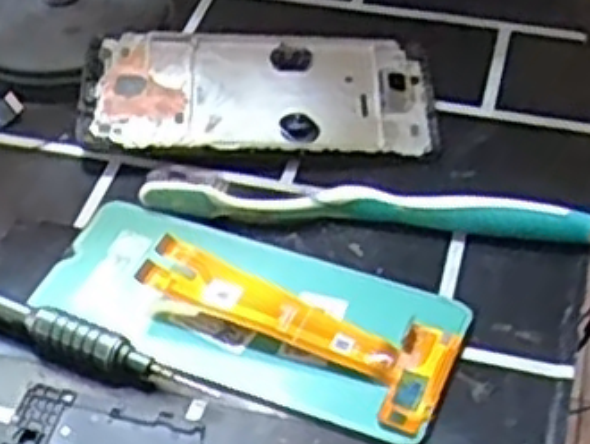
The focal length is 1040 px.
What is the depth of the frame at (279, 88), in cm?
46.1
